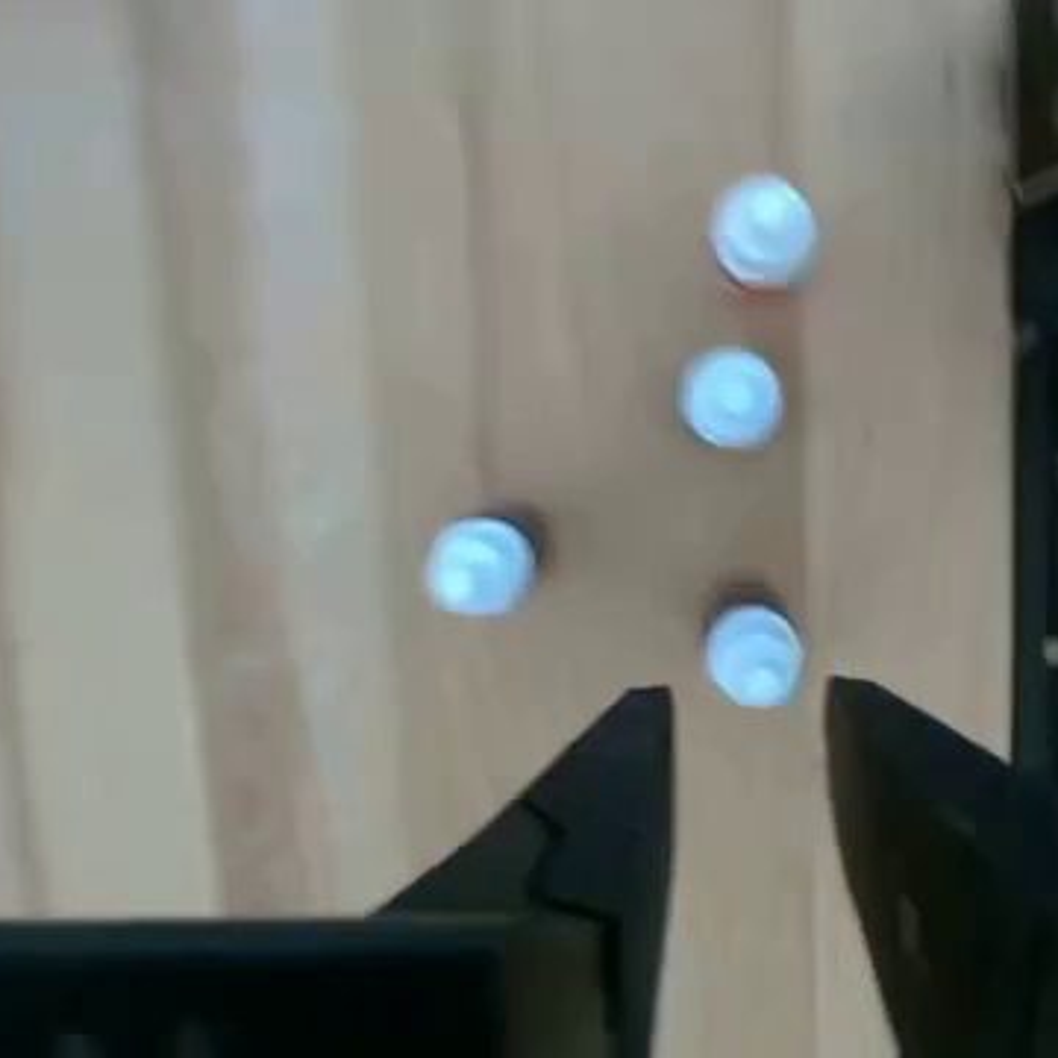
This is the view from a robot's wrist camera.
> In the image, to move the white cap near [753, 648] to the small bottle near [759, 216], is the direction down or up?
up
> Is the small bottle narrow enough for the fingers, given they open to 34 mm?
yes
